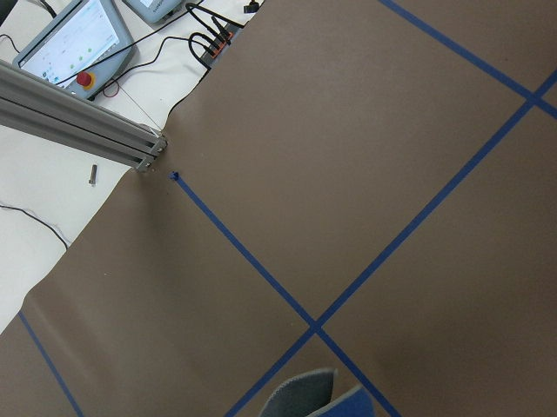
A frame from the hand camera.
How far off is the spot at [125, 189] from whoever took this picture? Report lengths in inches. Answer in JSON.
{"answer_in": 27.1}
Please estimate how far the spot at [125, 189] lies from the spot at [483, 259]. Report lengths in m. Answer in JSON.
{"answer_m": 0.555}
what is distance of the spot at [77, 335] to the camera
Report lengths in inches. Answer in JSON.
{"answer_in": 27.0}
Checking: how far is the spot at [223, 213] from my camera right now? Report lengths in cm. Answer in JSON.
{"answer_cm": 61.5}
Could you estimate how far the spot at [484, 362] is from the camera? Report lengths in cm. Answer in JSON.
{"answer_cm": 46.7}
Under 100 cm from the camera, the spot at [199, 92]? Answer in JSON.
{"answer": true}
